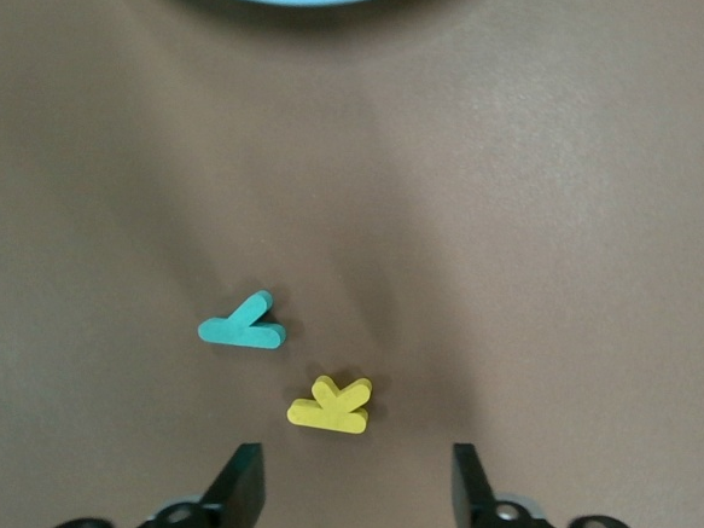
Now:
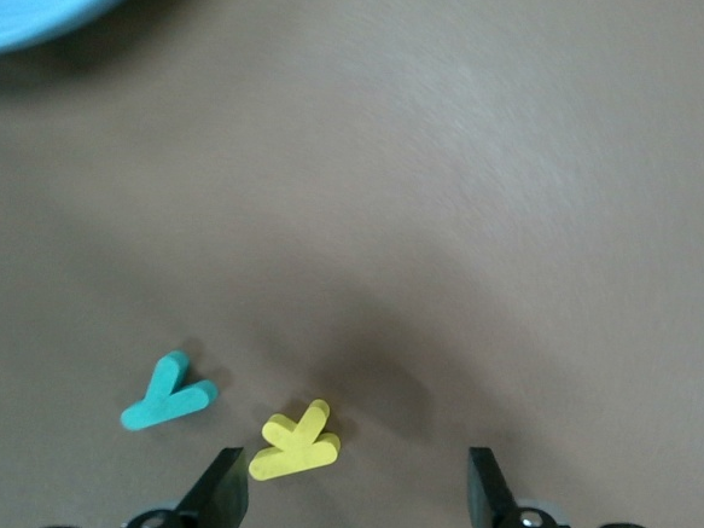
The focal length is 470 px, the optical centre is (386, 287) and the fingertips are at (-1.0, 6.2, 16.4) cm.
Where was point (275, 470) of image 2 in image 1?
[309, 421]
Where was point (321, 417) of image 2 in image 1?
[366, 395]
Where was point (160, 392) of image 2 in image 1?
[242, 320]
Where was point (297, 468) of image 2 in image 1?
[328, 426]
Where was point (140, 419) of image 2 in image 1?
[215, 334]
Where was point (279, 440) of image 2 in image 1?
[323, 399]
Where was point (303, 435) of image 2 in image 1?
[344, 402]
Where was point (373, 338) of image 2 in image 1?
[426, 346]
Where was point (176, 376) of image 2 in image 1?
[261, 313]
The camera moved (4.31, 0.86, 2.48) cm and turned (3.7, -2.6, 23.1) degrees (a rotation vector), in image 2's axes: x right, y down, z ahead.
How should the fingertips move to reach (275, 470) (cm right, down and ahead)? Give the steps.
In image 1: (309, 421)
Lens distortion: small
Corrected for the turn = (309, 421) rotated by (-3.7, 2.6, -23.1) degrees = (394, 469)
Disparity in x = 394 − 275 = 119 px
Pixels from centre = 394 − 386 = 8 px
Depth = (focal length × move right − pixels from centre × move ahead) / disparity = (470 × 4.31 − 8 × 2.48) / 119 = (2025.7 − 19.84) / 119 = 2005.86 / 119 = 16.9 cm
Right of the camera = (x − centre x) × depth / focal length = (275 − 386) × 16.9 / 470 = -4.0 cm
Down from the camera = (y − centre y) × depth / focal length = (470 − 287) × 16.9 / 470 = 6.6 cm
From the fingertips = (right, down, depth) − fingertips = (-4.0, 6.6, 16.9) − (-1.0, 6.2, 16.4) = (-3.0, 0.4, 0.5) cm
Is that point where the fingertips would close? maybe
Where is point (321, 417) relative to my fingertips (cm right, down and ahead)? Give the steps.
In image 1: (366, 395)
Lens distortion: small
Corrected for the turn = (366, 395) rotated by (-3.7, 2.6, -23.1) degrees = (438, 422)
Disparity in x = 438 − 321 = 117 px
Pixels from centre = 438 − 386 = 52 px
Depth = (focal length × move right − pixels from centre × move ahead) / disparity = (470 × 4.31 − 52 × 2.48) / 117 = (2025.7 − 128.96) / 117 = 1896.74 / 117 = 16.2 cm
Right of the camera = (x − centre x) × depth / focal length = (321 − 386) × 16.2 / 470 = -2.2 cm
Down from the camera = (y − centre y) × depth / focal length = (417 − 287) × 16.2 / 470 = 4.5 cm
From the fingertips = (right, down, depth) − fingertips = (-2.2, 4.5, 16.2) − (-1.0, 6.2, 16.4) = (-1.2, -1.7, -0.2) cm
Is that point where the fingertips would close? maybe
